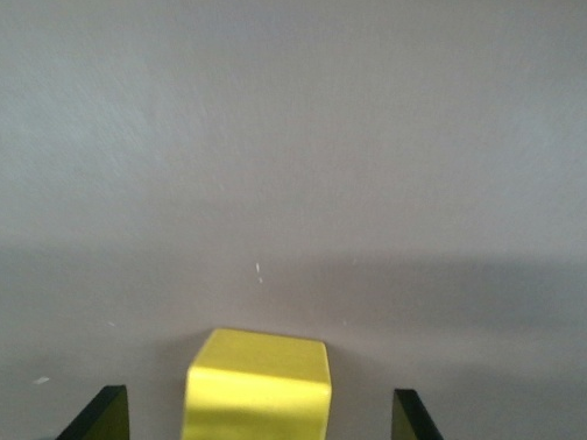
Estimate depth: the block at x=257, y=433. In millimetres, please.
150
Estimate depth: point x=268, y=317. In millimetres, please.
197
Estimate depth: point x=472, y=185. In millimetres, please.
193
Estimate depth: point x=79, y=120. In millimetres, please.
194
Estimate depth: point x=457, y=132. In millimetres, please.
192
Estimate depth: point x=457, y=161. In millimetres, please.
193
